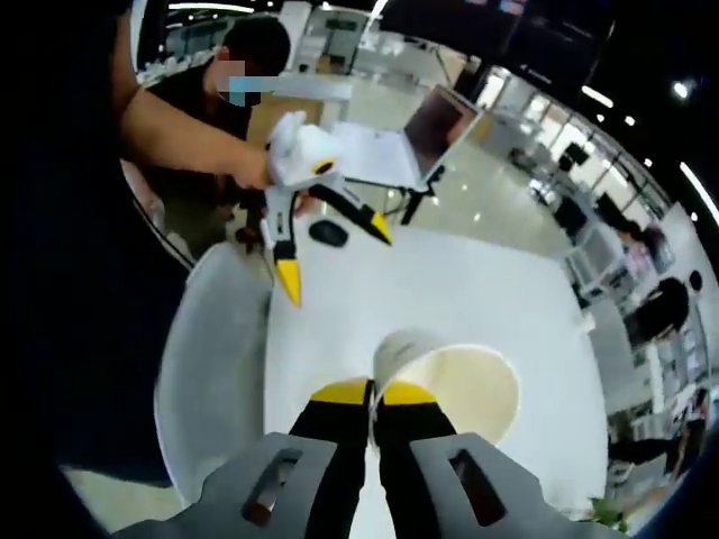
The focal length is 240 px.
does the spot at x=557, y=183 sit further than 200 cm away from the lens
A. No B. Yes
B.
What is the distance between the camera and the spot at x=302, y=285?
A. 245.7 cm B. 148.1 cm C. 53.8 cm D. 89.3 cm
C.
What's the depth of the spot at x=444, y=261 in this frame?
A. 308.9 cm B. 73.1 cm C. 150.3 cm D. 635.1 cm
B.
